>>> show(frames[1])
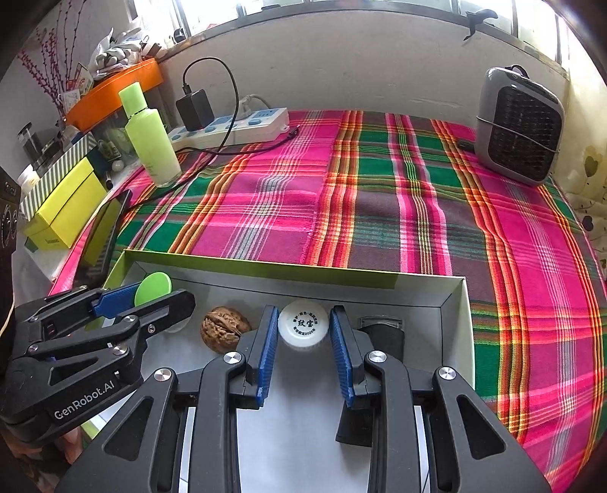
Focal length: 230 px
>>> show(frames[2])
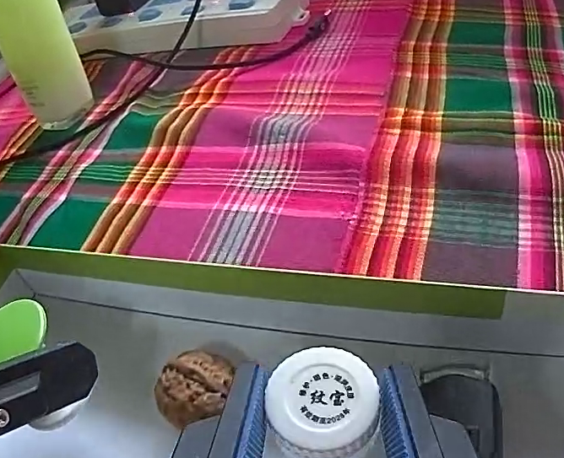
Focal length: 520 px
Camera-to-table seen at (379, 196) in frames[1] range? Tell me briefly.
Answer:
Estimated at 19 centimeters.
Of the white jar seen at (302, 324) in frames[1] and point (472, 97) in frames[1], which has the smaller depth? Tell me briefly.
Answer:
Closer: the white jar seen at (302, 324) in frames[1]
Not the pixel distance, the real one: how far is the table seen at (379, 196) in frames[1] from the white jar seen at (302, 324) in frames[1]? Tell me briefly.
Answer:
roughly 13 centimeters
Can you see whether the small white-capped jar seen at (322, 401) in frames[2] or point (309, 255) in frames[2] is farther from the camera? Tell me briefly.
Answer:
Point (309, 255) in frames[2] is further.
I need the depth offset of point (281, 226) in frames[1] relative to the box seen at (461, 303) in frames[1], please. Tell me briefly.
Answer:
By about 9 centimeters.
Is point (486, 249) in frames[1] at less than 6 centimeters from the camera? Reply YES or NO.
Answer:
NO
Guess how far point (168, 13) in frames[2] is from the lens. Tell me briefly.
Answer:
It's about 37 centimeters away.
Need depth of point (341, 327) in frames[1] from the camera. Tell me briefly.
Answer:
10 centimeters, roughly.
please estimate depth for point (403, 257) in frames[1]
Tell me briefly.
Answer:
The depth is 15 centimeters.
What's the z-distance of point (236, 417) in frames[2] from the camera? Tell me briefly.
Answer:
Close to 10 centimeters.
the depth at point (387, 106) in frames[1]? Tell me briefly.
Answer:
37 centimeters, roughly.
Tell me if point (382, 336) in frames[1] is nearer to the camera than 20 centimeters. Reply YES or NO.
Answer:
YES
